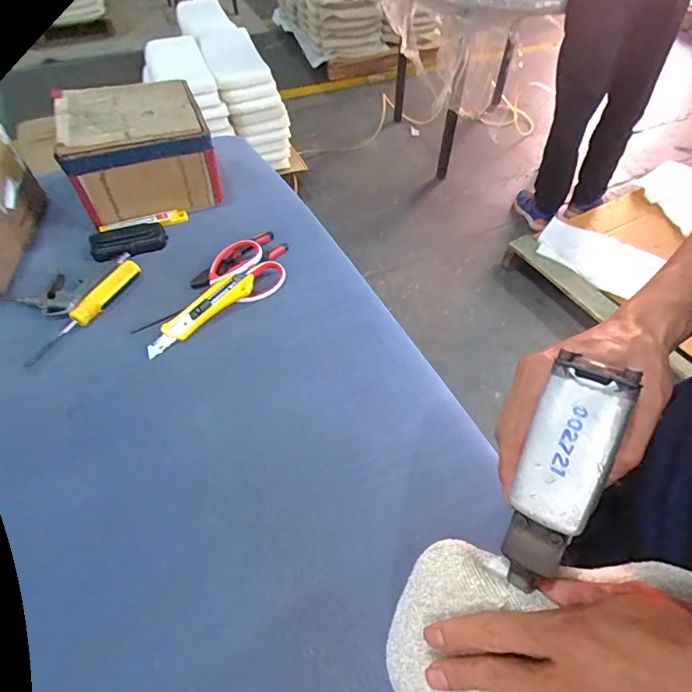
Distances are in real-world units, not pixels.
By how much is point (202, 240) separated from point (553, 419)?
62.9cm

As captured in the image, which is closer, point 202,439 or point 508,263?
point 202,439

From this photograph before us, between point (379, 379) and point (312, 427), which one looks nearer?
point (312, 427)

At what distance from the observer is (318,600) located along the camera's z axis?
0.409 meters

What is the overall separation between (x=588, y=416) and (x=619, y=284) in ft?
5.201

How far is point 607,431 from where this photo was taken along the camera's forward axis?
8.78 inches

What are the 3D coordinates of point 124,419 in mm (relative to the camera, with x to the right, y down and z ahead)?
(-258, 85, 517)

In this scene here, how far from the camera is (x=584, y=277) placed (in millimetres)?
1577

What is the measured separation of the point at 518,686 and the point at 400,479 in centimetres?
25.3

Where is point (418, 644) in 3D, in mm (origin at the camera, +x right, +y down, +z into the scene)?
(48, 198, 294)

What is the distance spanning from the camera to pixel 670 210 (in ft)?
5.901

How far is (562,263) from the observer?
5.277ft

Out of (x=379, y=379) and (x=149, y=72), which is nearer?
(x=379, y=379)

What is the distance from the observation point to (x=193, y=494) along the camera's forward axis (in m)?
0.459

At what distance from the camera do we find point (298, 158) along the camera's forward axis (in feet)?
6.949

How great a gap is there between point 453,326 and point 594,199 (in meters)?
0.857

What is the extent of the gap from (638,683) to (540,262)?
159.4cm

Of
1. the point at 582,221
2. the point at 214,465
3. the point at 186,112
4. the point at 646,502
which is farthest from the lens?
the point at 582,221

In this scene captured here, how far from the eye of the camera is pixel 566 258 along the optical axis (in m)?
1.617

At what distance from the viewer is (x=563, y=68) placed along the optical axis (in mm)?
1506

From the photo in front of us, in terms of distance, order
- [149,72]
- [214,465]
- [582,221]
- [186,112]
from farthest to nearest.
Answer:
[149,72] > [582,221] > [186,112] > [214,465]

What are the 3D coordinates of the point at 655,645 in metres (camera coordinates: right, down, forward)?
(0.142, 0.137, 0.204)

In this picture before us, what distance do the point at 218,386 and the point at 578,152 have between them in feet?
5.786
